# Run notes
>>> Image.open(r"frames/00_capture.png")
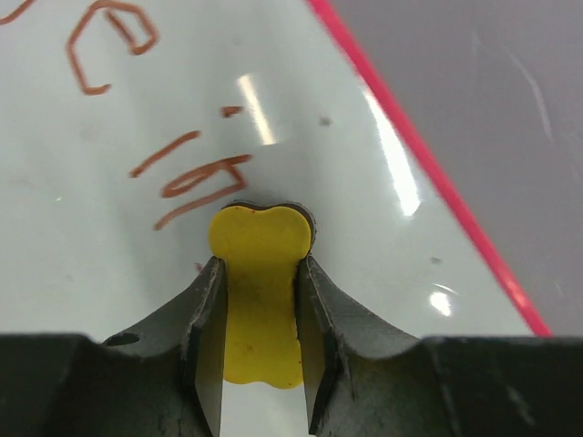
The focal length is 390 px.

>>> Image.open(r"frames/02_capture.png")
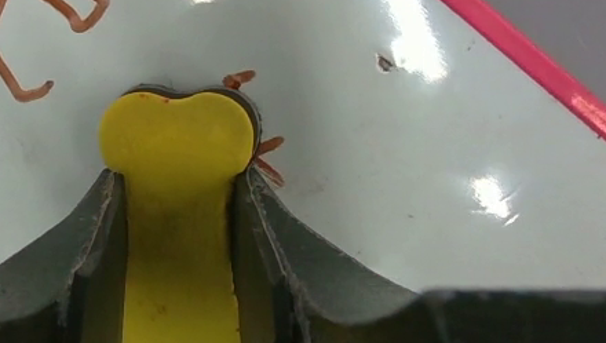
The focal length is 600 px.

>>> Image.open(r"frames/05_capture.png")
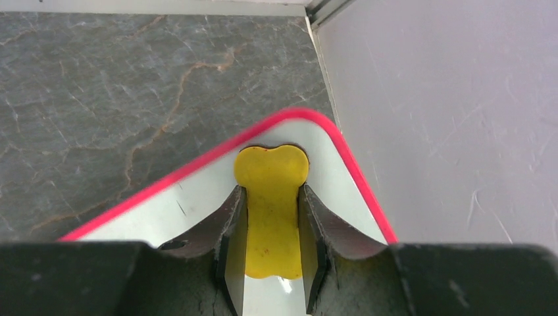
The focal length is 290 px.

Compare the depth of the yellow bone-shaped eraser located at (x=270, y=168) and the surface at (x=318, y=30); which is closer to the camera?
yellow bone-shaped eraser located at (x=270, y=168)
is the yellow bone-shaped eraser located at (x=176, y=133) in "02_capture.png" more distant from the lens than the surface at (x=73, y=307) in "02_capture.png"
Yes.
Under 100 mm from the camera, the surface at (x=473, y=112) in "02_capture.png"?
No.
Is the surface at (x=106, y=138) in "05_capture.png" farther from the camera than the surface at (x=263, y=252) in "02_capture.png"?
Yes.
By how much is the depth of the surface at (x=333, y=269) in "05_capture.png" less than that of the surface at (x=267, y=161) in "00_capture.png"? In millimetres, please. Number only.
83
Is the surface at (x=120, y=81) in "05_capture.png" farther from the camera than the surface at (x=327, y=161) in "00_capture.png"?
Yes.
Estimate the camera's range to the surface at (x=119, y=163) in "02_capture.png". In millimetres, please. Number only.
133
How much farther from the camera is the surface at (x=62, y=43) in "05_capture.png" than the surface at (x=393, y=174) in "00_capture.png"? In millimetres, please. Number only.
114
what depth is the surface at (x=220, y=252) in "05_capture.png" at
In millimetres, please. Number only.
67
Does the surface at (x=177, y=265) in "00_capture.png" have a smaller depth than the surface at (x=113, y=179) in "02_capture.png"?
No.
